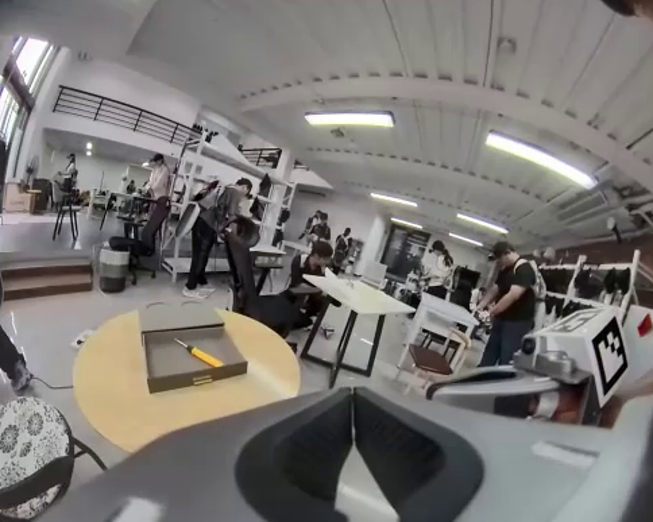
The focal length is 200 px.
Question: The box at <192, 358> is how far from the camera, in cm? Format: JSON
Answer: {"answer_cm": 44.2}

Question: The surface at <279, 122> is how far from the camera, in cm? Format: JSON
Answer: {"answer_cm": 347.3}

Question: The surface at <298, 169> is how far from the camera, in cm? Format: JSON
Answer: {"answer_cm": 536.4}

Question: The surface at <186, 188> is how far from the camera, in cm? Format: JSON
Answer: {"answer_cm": 233.5}

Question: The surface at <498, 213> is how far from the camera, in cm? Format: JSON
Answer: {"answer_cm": 379.5}

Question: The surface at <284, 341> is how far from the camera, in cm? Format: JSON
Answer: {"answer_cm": 67.2}

